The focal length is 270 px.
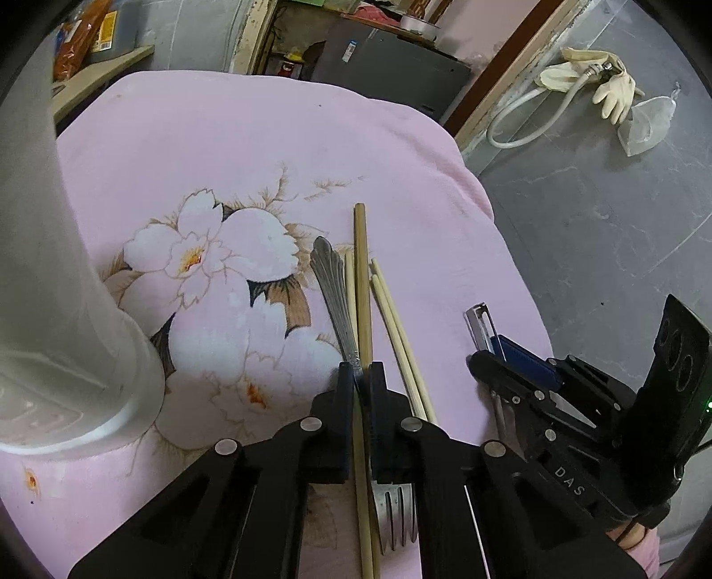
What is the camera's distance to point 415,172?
0.247 meters

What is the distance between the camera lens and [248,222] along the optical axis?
14.4 centimetres

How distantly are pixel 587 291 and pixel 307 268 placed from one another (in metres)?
0.732

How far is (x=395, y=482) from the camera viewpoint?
2.72 inches

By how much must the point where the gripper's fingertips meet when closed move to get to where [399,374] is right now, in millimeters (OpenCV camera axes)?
(23, 5, 12)

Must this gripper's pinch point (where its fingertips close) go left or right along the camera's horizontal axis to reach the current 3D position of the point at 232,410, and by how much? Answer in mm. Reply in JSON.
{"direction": "left", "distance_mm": 51}

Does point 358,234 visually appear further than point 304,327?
Yes

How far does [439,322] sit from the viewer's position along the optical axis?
170 millimetres

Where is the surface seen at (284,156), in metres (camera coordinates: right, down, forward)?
(-0.056, -0.111, 0.185)

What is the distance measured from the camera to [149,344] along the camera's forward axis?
0.090 meters

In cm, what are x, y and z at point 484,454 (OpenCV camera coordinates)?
(3.6, 4.3, 6.2)

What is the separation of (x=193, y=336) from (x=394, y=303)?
0.111 m

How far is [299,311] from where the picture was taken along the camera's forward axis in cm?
13.6

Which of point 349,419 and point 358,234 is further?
point 358,234

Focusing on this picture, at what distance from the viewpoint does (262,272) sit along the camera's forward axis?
134 millimetres

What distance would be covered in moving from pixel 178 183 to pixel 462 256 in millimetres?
219

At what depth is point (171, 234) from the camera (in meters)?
0.121

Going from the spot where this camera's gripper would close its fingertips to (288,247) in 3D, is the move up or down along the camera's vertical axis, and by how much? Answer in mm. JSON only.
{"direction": "up", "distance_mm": 65}

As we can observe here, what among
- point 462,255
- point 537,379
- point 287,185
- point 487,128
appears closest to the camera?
point 537,379

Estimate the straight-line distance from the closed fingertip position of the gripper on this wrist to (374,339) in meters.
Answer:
0.023

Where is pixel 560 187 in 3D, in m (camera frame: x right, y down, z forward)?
(0.581, -0.322, 0.571)

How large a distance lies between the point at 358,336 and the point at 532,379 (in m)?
0.107

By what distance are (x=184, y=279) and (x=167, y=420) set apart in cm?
6.7

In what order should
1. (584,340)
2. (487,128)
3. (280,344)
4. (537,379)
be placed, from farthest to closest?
(487,128)
(584,340)
(537,379)
(280,344)

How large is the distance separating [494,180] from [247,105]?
0.860 metres

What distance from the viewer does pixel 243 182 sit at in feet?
0.513

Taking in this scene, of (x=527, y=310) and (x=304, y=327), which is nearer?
(x=304, y=327)
